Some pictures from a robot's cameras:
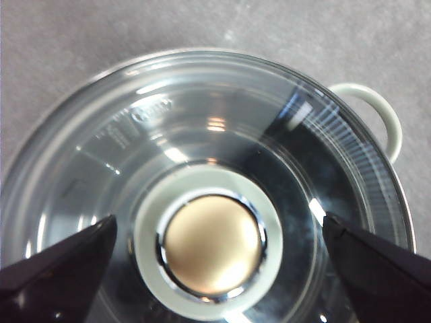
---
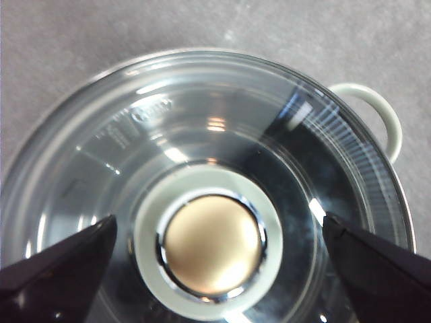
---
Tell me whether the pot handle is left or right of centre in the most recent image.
right
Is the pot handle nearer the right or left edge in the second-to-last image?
right
